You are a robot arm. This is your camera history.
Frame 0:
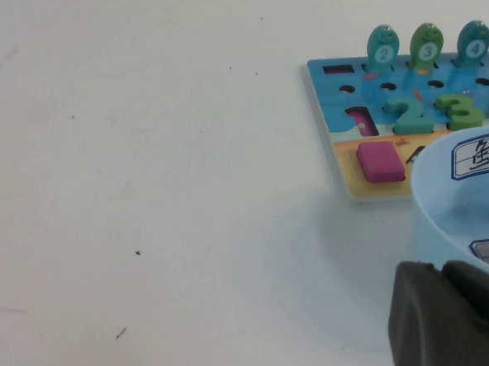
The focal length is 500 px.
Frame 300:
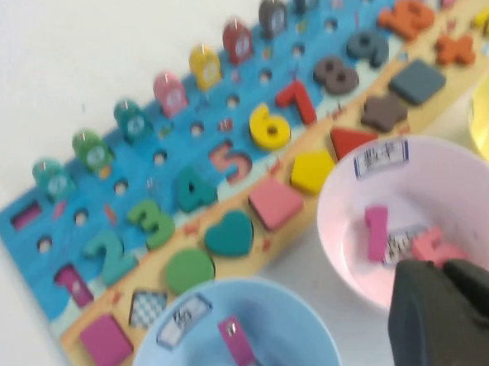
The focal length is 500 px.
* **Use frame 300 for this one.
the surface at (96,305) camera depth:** 36 cm.
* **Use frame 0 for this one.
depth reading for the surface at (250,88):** 43 cm.
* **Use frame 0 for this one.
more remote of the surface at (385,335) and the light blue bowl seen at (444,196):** The light blue bowl seen at (444,196).
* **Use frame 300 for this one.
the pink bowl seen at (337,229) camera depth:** 35 cm.
